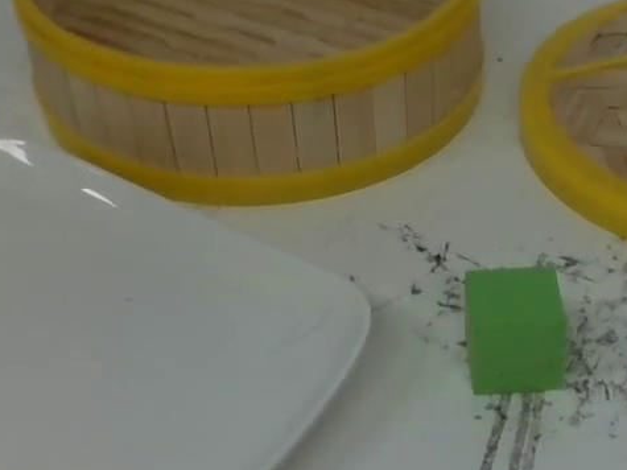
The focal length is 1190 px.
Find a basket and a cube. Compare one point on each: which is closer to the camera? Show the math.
Basket: pixel (247, 5), depth ≈ 61.1 cm
Cube: pixel (511, 305), depth ≈ 44.0 cm
Compare the depths: 44.0 < 61.1
Closer: cube
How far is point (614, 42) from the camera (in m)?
0.60
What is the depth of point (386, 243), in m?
0.52
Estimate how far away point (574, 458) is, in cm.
43.2
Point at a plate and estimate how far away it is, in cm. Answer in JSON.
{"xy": [31, 342], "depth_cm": 46.5}
